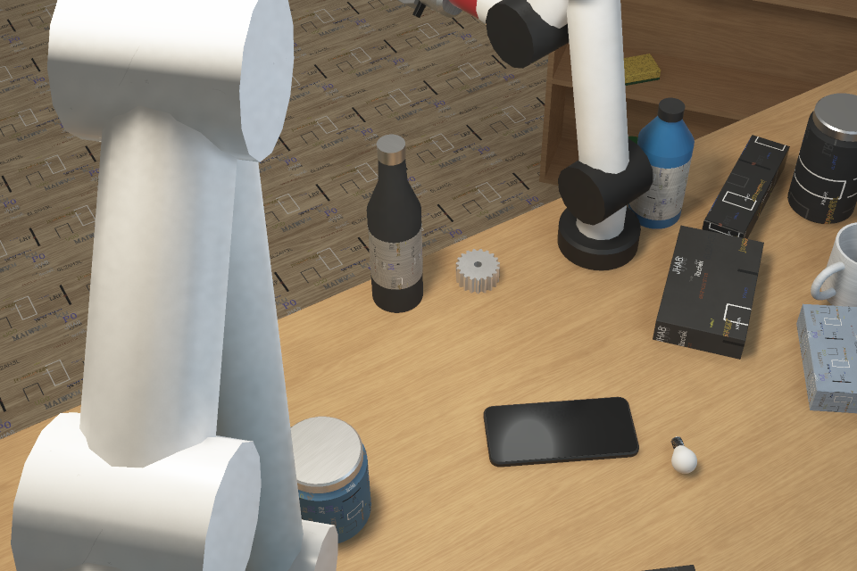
- the box at pixel (709,292) z distance from camera (metres): 1.38
- the spot at pixel (546,438) range from camera (metres): 1.28
- depth of the bottle at pixel (395,232) (metres): 1.32
- sensor-to-mug at pixel (839,271) distance (metres): 1.38
- the spot at pixel (95,62) distance from lens (metres): 0.62
- the spot at pixel (553,196) distance from lens (metres): 2.88
- nearer the camera, the bulb at pixel (682,457) or the spot at pixel (56,197): bulb at pixel (682,457)
